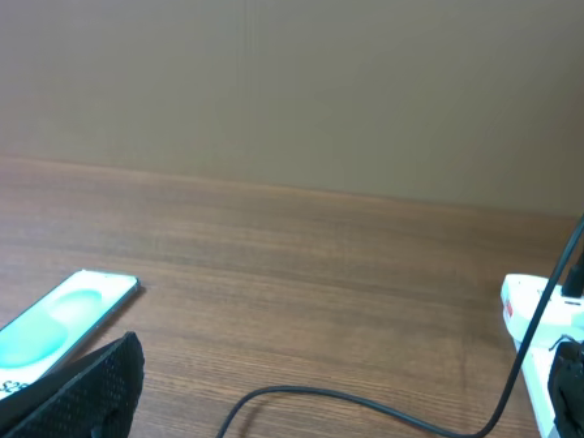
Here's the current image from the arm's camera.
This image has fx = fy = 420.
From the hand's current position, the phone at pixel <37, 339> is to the left.
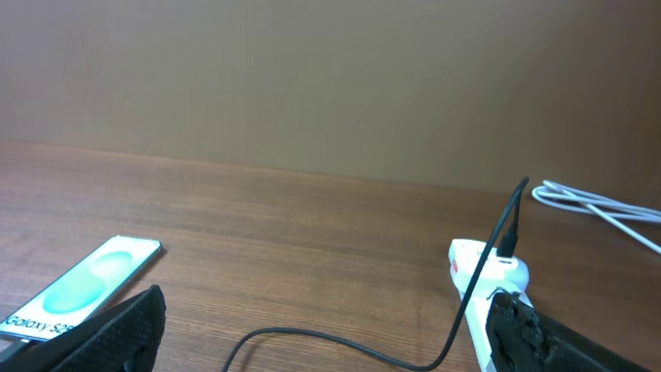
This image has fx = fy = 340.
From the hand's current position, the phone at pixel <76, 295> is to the left.
